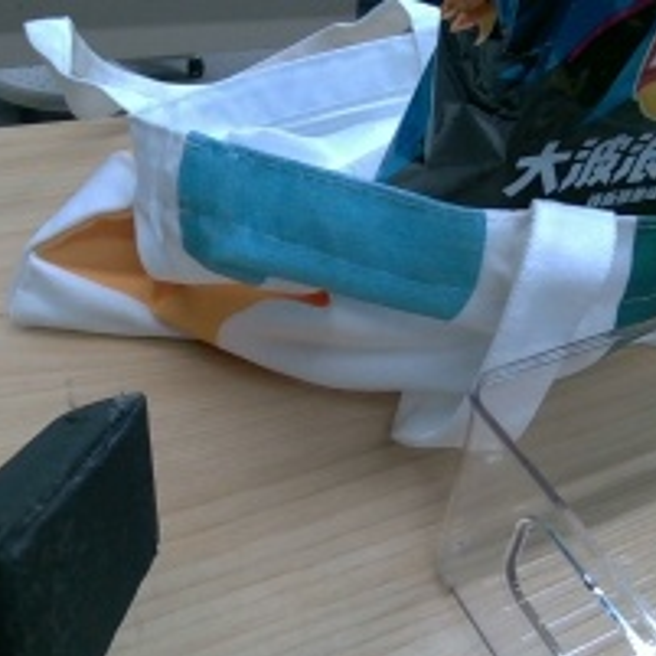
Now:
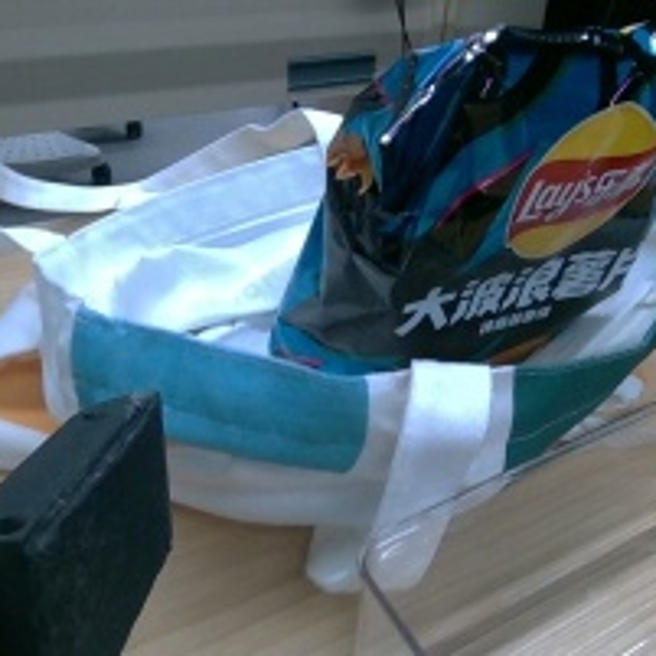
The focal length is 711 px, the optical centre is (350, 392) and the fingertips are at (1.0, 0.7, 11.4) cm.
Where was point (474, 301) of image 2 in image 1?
[587, 167]
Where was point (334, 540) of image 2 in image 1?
[424, 404]
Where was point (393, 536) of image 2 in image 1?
[505, 372]
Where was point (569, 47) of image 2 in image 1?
out of view
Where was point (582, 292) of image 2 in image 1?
out of view
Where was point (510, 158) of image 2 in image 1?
out of view
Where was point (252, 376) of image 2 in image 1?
[366, 205]
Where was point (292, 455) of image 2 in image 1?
[398, 296]
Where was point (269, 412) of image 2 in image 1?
[380, 245]
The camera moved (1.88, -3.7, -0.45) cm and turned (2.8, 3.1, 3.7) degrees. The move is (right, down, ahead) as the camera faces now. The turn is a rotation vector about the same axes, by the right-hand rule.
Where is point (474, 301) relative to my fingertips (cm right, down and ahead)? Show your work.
Same point in image 1: (587, 167)
Lens distortion: small
Corrected for the turn = (587, 167) rotated by (-2.8, -3.1, -3.7) degrees = (529, 195)
Shift in y = 195 - 301 = -106 px
Pixels from centre = 195 - 392 = -197 px
Depth = (focal length * move down - pixels from centre * move ahead) / shift = (711 * (-3.7) - (-197) * (-0.45)) / (-106) = (-2630.7 - 88.65) / (-106) = -2719.35 / (-106) = 25.7 cm
Right of the camera = (x - centre x) * depth / focal length = (474 - 350) * 25.7 / 711 = 4.5 cm
Down from the camera = (y - centre y) * depth / focal length = (301 - 392) * 25.7 / 711 = -3.3 cm
From the fingertips = (right, down, depth) - fingertips = (4.5, -3.3, 25.7) - (1.0, 0.7, 11.4) = (3.5, -4.0, 14.3) cm
Between the fingers? no
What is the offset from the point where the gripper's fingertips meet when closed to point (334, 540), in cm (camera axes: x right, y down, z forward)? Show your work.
Same point in image 1: (424, 404)
Lens distortion: small
Corrected for the turn = (424, 404) rotated by (-2.8, -3.1, -3.7) degrees = (387, 435)
Shift in y = 435 - 540 = -105 px
Pixels from centre = 435 - 392 = 43 px
Depth = (focal length * move down - pixels from centre * move ahead) / shift = (711 * (-3.7) - 43 * (-0.45)) / (-105) = (-2630.7 - (-19.35)) / (-105) = -2611.35 / (-105) = 24.9 cm
Right of the camera = (x - centre x) * depth / focal length = (334 - 350) * 24.9 / 711 = -0.6 cm
Down from the camera = (y - centre y) * depth / focal length = (540 - 392) * 24.9 / 711 = 5.2 cm
From the fingertips = (right, down, depth) - fingertips = (-0.6, 5.2, 24.9) - (1.0, 0.7, 11.4) = (-1.6, 4.5, 13.5) cm
Between the fingers? no
